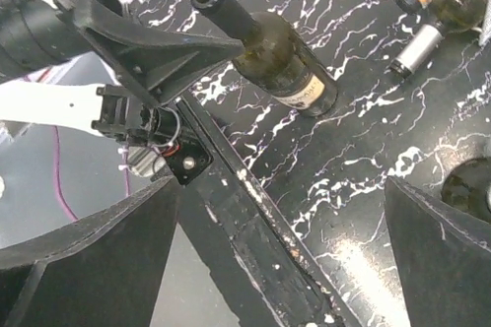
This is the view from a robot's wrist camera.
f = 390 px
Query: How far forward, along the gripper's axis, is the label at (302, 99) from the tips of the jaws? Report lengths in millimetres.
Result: About 257 millimetres
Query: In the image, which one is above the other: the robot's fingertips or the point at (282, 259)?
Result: The robot's fingertips
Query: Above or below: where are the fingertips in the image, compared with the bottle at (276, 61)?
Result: Below
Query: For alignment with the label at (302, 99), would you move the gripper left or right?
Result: Right
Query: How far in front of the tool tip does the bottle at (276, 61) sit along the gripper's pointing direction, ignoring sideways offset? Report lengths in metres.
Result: About 0.218 metres
